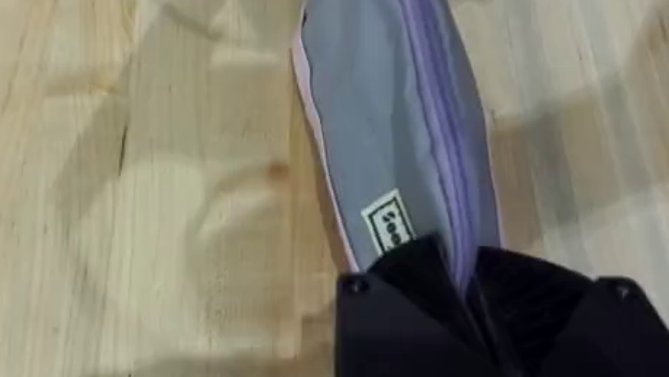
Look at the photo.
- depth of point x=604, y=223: 29.7cm
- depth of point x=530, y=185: 30.2cm
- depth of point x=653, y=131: 32.4cm
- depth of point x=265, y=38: 32.7cm
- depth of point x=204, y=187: 28.5cm
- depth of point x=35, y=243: 26.5cm
